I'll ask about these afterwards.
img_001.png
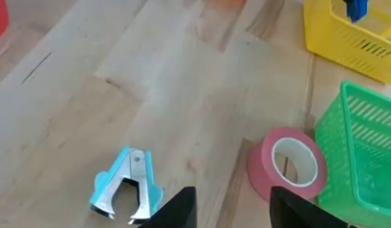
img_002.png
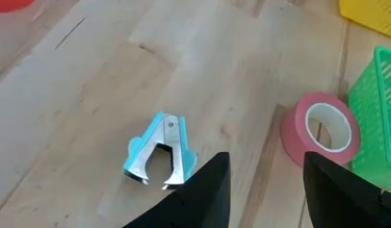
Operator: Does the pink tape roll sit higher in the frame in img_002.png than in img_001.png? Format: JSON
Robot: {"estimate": "yes"}
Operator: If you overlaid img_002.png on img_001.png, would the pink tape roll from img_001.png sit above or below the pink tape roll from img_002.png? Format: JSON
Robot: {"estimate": "below"}
